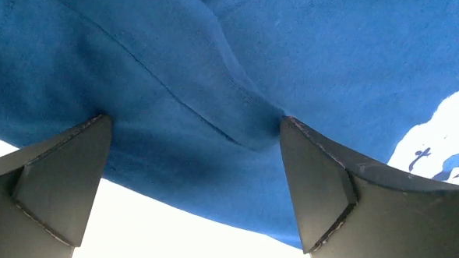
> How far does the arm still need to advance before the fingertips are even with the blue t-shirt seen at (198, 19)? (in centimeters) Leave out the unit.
2.3
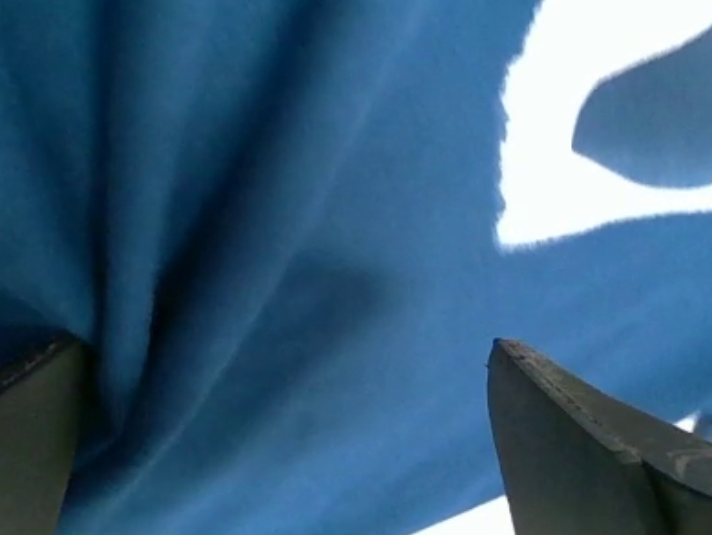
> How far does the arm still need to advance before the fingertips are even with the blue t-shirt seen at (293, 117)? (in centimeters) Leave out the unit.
2.5
